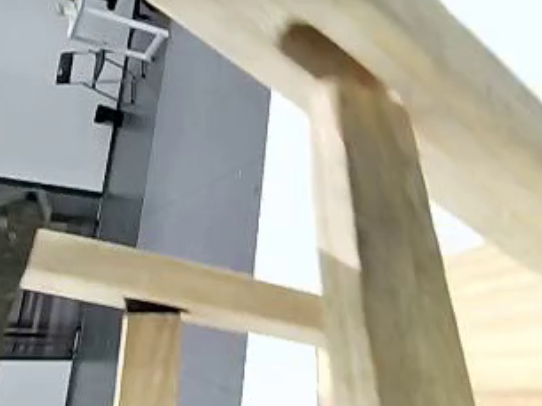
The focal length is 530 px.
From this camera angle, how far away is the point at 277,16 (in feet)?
0.33

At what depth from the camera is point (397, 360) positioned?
9.0 cm

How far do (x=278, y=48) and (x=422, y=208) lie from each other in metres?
0.04

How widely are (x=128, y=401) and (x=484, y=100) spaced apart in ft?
0.71

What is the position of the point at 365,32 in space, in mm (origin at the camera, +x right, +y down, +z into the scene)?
(18, -32, 98)

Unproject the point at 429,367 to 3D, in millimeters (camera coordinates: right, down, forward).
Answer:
(28, 29, 93)

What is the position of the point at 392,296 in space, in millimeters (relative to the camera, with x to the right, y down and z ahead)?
(22, 17, 95)

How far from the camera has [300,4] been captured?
96 millimetres

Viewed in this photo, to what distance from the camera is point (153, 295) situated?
0.22 metres

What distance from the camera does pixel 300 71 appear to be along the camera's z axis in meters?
0.11

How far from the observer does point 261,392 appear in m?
0.46

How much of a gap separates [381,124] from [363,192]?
17 mm

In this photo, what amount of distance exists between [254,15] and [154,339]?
0.19 meters

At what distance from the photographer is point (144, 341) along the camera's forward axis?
254 mm

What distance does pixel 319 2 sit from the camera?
95 millimetres

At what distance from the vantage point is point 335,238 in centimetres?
9.9
